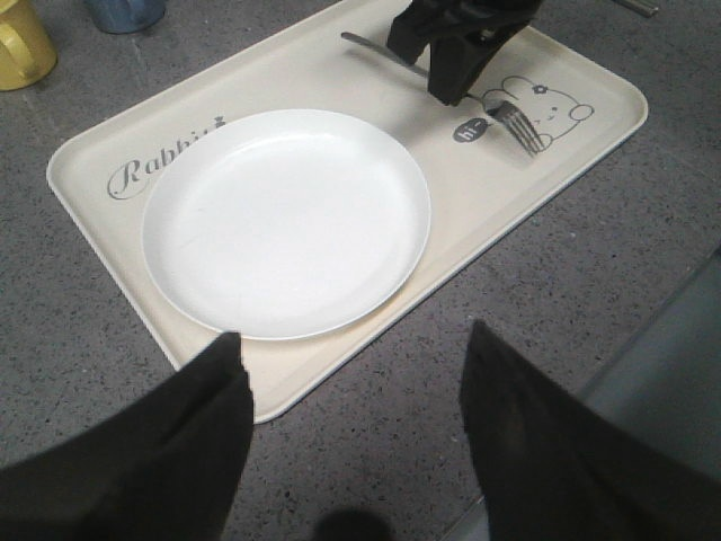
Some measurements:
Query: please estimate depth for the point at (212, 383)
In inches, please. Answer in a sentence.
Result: The range from the camera to the point at (212, 383) is 3.7 inches.
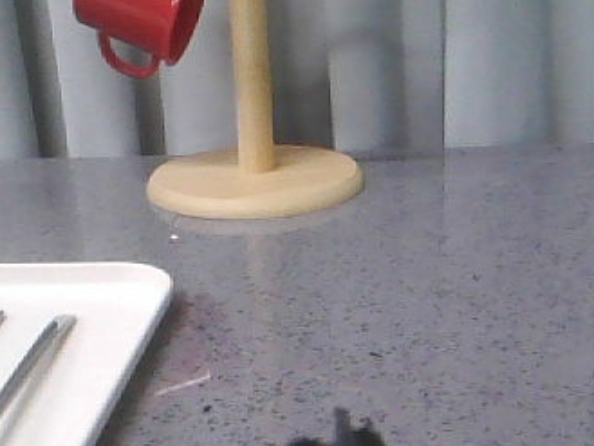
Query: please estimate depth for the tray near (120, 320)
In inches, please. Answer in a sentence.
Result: The range from the camera to the tray near (120, 320) is 16.4 inches.
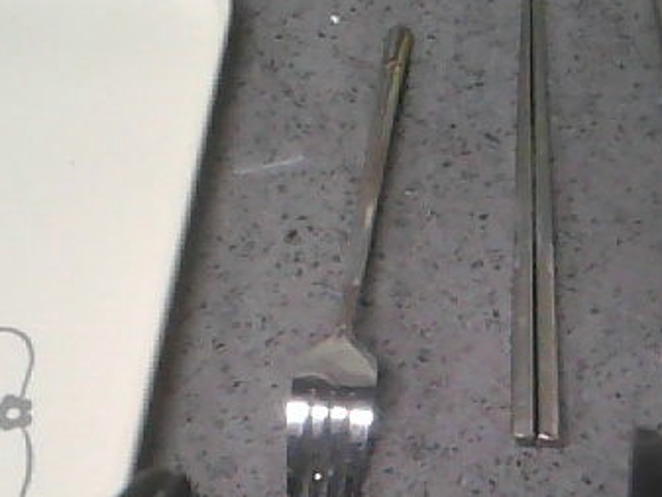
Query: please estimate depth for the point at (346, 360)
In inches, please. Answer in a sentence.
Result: The range from the camera to the point at (346, 360) is 11.1 inches.
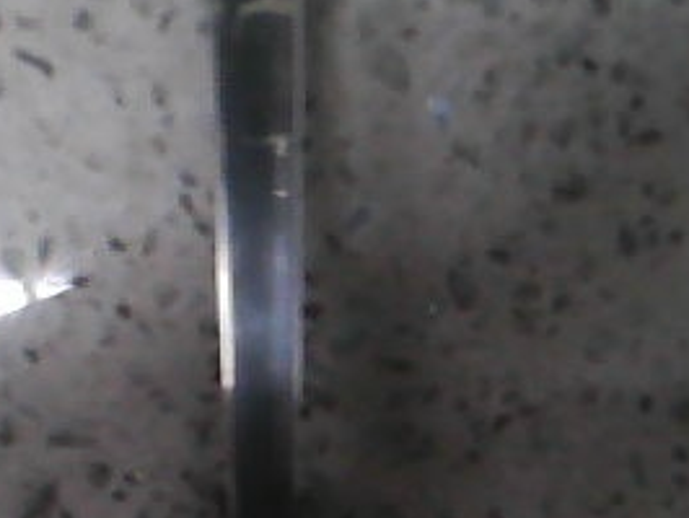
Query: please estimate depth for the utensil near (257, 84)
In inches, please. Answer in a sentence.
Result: The range from the camera to the utensil near (257, 84) is 4.5 inches.
